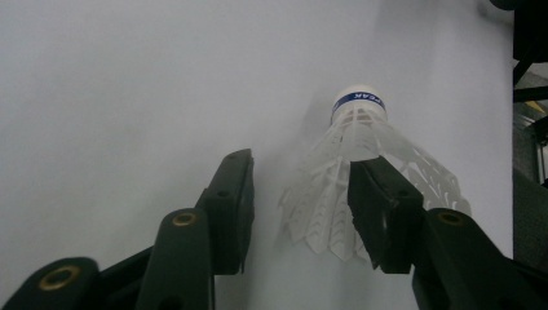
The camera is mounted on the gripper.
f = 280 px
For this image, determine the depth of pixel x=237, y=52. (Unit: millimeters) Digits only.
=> 161
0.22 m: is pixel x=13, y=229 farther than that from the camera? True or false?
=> false
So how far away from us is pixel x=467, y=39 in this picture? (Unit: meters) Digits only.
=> 0.210
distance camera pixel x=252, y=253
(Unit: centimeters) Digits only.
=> 11.6
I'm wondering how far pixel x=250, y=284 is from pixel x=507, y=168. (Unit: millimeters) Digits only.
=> 160
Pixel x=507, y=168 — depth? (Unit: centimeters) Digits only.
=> 16.2
